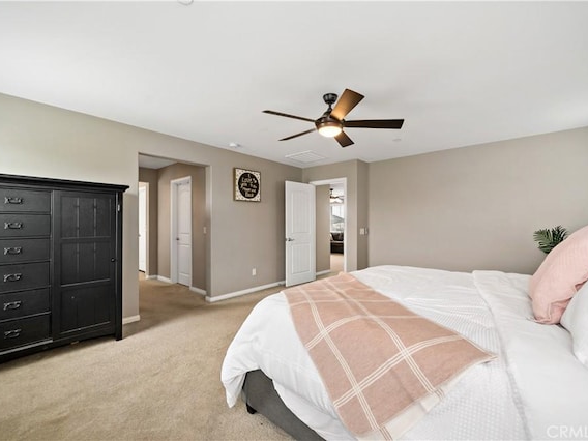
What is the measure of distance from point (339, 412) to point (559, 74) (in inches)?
117

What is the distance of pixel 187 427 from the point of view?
1683mm

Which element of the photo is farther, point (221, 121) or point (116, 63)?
point (221, 121)

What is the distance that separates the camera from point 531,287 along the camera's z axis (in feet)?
5.42

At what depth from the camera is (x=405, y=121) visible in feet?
10.4

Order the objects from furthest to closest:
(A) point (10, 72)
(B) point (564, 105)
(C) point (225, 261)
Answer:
1. (C) point (225, 261)
2. (B) point (564, 105)
3. (A) point (10, 72)

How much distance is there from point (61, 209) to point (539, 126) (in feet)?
17.6

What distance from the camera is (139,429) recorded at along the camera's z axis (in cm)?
167

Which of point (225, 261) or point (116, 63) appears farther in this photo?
point (225, 261)

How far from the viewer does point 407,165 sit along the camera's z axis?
15.7ft

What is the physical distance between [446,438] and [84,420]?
208 centimetres

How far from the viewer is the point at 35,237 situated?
8.11ft

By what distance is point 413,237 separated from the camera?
4701mm

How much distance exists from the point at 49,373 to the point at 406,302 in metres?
2.87

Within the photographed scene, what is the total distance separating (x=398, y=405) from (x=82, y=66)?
3015 millimetres

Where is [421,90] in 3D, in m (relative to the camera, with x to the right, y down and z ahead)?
(1.17, -1.18, 2.45)

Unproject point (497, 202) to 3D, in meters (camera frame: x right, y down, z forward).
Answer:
(2.98, -0.26, 3.90)

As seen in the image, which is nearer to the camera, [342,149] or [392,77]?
[392,77]

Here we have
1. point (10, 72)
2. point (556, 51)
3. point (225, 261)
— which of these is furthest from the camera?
point (225, 261)

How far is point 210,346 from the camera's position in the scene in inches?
109

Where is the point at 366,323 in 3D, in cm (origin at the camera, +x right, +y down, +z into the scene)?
(36, 51, 134)

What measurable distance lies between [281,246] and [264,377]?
379 centimetres

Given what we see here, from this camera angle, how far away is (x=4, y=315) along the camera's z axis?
2.33 meters
